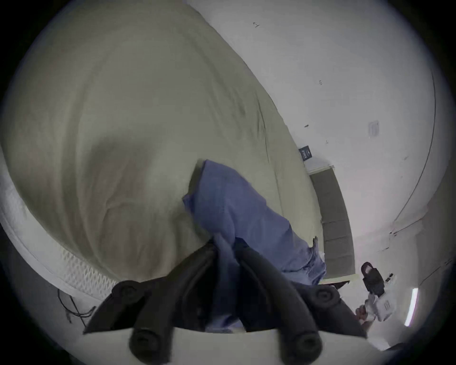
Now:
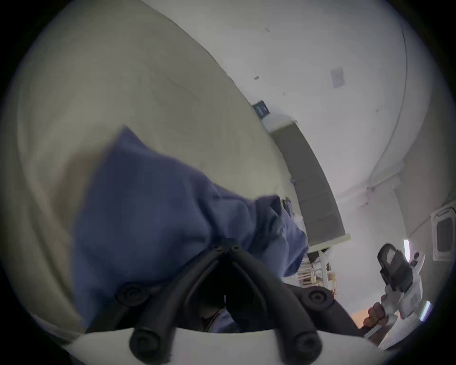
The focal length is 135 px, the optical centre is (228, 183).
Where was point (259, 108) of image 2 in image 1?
[304, 152]
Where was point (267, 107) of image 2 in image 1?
[310, 151]
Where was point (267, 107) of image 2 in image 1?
[311, 152]
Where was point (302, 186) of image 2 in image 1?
[328, 228]
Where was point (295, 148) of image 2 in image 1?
[329, 192]
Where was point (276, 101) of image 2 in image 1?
[319, 147]
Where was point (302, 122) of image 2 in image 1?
[338, 167]
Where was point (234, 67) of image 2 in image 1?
[289, 115]
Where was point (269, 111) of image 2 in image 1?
[312, 155]
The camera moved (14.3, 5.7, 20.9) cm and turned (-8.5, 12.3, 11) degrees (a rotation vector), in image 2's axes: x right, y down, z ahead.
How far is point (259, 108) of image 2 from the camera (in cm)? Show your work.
Same point in image 1: (304, 152)
Lens distortion: too large to triangulate
Depth by eye ~ 113.3 cm
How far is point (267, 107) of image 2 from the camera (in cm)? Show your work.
Same point in image 1: (311, 152)
Lens distortion: too large to triangulate
Depth by eye ~ 111.5 cm
